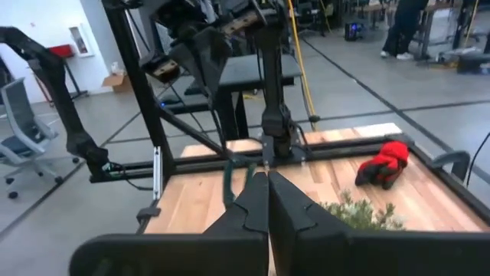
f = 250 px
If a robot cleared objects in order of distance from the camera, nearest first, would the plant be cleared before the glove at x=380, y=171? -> Yes.
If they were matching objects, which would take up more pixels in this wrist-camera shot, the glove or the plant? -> The plant.
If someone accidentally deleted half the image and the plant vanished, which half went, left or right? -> Right.
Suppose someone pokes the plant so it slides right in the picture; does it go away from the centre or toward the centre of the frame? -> Away from the centre.
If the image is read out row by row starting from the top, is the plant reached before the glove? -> No.
